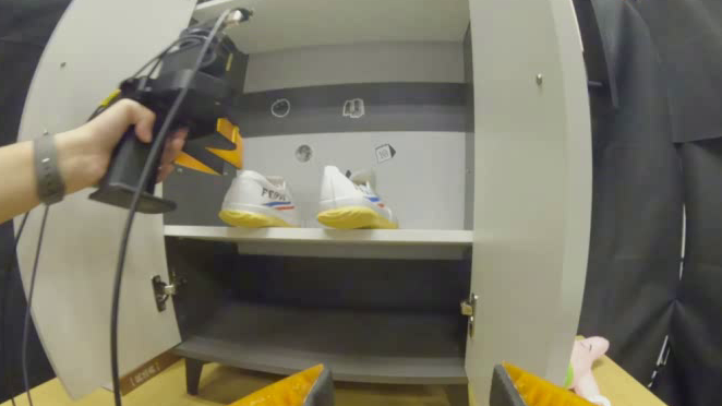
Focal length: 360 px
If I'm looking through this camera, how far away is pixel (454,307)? 62.0 centimetres
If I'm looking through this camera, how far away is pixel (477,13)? 38.0 centimetres
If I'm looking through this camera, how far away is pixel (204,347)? 45.5 centimetres
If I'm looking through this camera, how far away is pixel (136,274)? 40.6 centimetres
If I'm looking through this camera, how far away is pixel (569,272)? 15.7 centimetres
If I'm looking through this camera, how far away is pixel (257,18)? 56.7 centimetres
